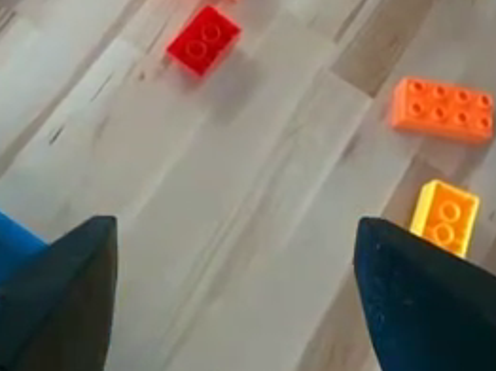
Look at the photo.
Turning the picture 90 degrees clockwise into portrait, which half would hold the yellow-orange block @ (445, 211), the bottom or top?
=> bottom
Counting items across the picture from one side, which side, left or right, should you count from for the small red block @ (201, 44) to be counted after the yellow-orange block @ (445, 211)?
=> right
